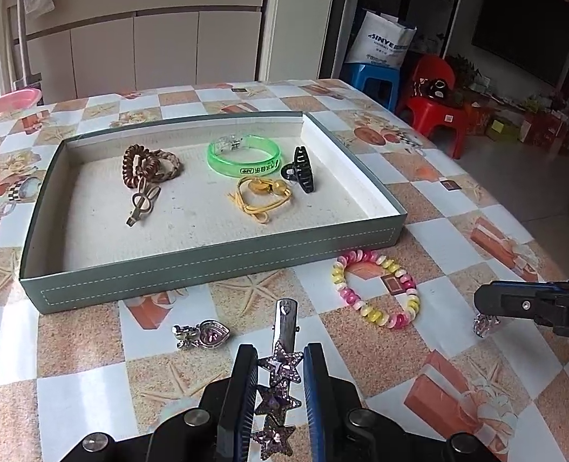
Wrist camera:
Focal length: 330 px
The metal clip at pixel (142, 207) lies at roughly 11 in from the camera.
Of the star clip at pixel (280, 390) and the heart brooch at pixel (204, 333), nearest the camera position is the star clip.
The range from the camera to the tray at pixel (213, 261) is 8 in.
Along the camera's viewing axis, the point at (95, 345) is 7 in out.
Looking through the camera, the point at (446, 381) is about 7 in away.
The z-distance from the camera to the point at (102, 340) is 7 in.
